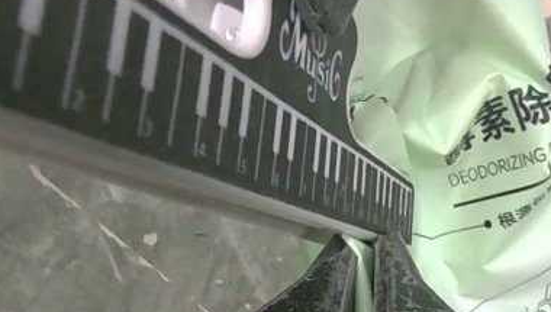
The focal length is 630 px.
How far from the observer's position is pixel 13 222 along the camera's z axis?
0.958 feet

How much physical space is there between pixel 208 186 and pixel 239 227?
239mm

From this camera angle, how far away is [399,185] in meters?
0.154

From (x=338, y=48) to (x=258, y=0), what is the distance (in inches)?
1.13

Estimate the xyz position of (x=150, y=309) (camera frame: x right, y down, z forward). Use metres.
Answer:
(-0.052, 0.066, 0.284)

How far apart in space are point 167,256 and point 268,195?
216 millimetres

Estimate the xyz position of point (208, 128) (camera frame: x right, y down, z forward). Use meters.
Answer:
(-0.008, -0.003, 0.078)

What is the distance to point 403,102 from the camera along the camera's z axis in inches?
6.60

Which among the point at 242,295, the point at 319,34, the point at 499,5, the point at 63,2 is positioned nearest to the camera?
the point at 63,2

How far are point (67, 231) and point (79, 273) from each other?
2.1cm

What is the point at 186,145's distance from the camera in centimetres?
7.5

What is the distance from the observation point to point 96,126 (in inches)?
2.47

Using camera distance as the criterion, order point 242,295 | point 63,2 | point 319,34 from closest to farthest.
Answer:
point 63,2, point 319,34, point 242,295

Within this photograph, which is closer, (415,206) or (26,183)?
(415,206)

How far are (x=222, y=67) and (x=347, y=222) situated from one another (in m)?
0.050

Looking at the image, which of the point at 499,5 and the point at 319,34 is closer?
the point at 319,34

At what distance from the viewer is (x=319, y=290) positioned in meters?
0.103

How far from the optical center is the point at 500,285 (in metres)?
0.171

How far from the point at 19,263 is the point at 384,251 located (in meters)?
0.204

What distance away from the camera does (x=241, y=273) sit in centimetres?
30.3

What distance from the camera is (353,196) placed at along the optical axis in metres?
0.123

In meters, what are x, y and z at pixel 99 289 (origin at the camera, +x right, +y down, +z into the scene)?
(-0.073, 0.057, 0.284)

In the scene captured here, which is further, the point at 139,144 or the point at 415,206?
the point at 415,206
